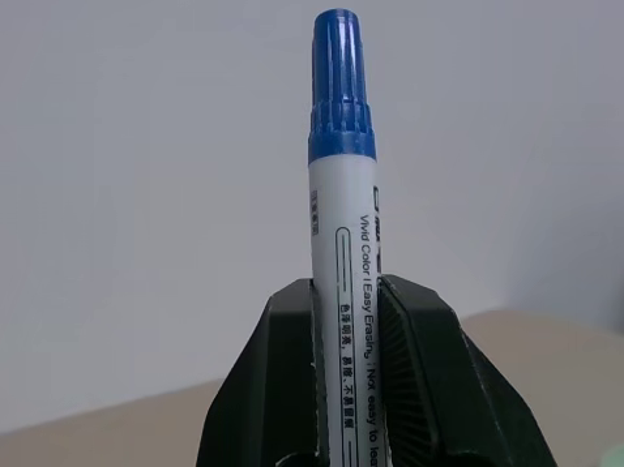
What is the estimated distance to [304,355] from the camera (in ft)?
0.23

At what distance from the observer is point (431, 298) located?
8.2 cm

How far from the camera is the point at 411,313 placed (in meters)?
0.07

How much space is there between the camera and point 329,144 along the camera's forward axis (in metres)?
0.10

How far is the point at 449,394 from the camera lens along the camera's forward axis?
0.06 m

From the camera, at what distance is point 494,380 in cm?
6.6

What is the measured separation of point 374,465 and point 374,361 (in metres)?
0.02

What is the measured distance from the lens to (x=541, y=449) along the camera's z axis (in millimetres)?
61

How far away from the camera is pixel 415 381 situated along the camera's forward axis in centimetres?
6.5

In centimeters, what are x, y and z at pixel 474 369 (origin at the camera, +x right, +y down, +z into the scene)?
(2.1, 1.8, 6.7)

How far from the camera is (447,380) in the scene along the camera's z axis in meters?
0.06

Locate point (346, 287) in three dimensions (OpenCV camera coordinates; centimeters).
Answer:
(0.6, 0.9, 9.0)

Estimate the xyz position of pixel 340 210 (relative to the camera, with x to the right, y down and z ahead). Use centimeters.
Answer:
(0.5, -0.4, 9.3)
